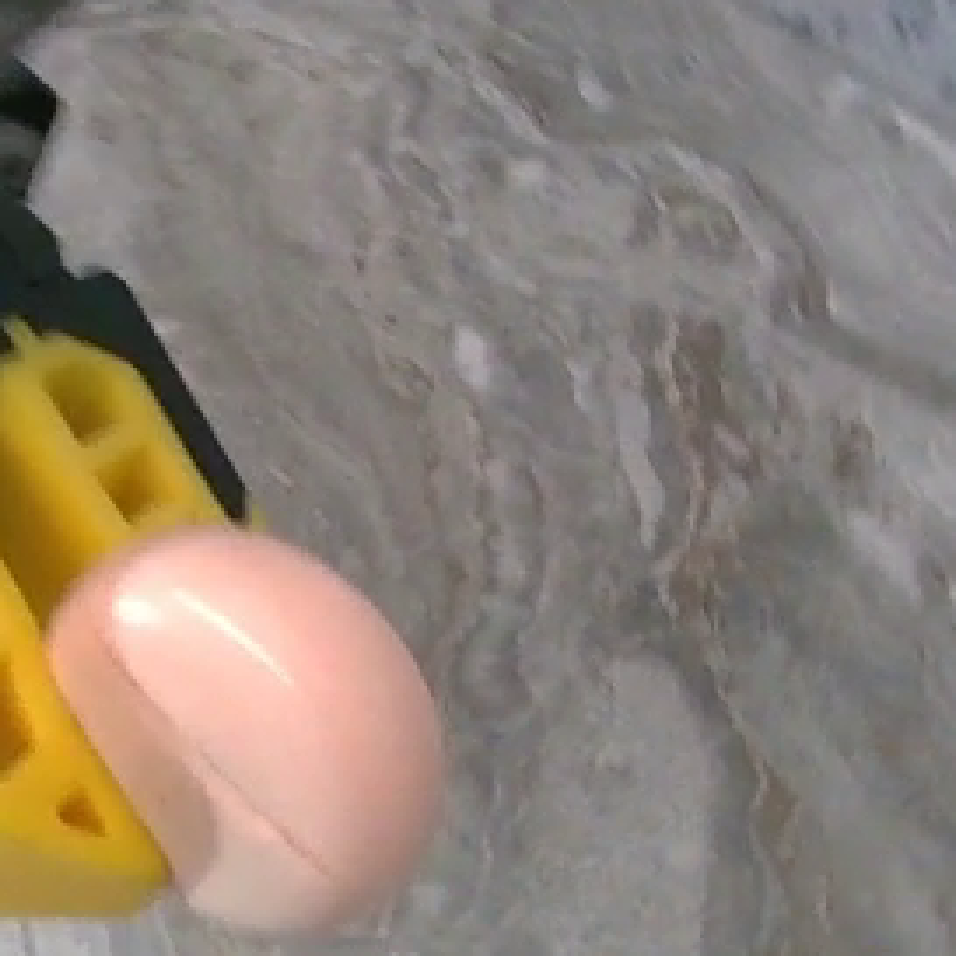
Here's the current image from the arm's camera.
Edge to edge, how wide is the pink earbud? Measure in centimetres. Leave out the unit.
3.5
